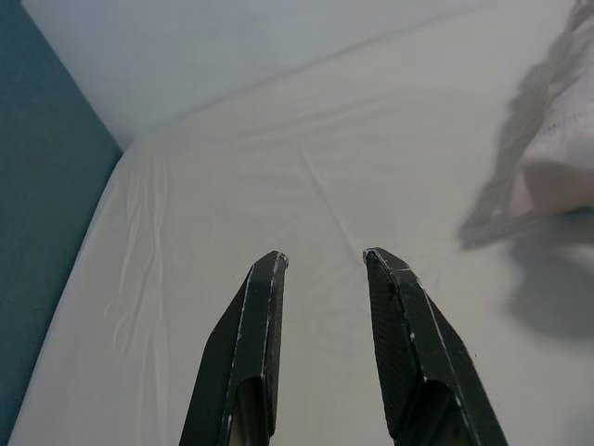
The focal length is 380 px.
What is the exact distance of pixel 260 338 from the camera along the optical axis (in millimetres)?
73

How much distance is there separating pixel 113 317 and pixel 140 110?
0.546 m

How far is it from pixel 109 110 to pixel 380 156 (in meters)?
0.636

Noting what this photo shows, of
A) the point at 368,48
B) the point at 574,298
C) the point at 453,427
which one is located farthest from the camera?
the point at 368,48

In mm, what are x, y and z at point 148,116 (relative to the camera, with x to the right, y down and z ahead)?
(-343, -240, 852)

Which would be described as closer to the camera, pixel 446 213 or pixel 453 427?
pixel 453 427

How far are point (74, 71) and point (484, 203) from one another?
78.8 centimetres

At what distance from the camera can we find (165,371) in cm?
37.6

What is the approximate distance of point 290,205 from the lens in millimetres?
504

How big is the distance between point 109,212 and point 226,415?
675 mm

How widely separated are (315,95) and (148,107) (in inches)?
15.13

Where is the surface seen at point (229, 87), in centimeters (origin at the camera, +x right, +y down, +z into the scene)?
(-15.6, -30.1, 84.3)

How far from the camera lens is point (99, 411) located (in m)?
0.365

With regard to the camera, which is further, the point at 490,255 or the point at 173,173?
the point at 173,173

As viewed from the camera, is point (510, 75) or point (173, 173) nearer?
point (510, 75)

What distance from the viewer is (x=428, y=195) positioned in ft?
1.393

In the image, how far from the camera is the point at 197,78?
2.692 ft

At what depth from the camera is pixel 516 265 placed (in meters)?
0.319

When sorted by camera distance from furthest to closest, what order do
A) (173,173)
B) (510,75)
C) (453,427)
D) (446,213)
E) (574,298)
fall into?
(173,173), (510,75), (446,213), (574,298), (453,427)

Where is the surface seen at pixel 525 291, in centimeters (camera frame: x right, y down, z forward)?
(18.1, 5.5, 30.0)

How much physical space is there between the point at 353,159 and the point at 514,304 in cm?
29.4

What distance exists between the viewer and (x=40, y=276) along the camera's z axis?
50.1cm

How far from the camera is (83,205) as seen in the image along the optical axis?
2.117ft
